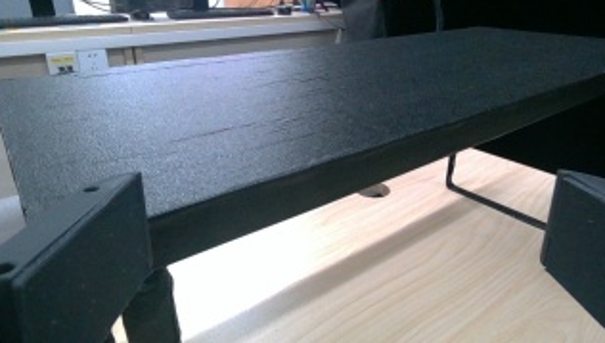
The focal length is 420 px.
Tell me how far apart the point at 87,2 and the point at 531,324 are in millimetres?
1606

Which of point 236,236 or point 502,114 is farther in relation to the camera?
point 502,114

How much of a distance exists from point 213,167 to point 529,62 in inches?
8.99

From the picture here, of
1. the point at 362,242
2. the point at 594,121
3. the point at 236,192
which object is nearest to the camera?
the point at 236,192

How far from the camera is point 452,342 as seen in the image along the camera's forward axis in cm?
28.7

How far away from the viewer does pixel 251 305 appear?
12.59 inches

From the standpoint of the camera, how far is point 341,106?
0.16 meters

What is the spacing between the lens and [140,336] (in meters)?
0.10

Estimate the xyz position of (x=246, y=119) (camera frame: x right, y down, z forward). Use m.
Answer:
(-0.020, -0.018, 0.146)

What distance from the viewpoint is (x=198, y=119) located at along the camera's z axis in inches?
5.73

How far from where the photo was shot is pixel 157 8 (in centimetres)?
148.0

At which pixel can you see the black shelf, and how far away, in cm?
[320,110], 15.6 cm

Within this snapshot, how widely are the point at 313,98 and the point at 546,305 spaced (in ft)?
0.89

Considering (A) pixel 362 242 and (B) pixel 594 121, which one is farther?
(B) pixel 594 121

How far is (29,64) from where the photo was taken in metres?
1.06

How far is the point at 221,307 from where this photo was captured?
0.32 m

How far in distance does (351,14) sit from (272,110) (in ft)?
4.26

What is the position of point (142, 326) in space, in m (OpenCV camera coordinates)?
(-0.038, 0.037, 0.099)
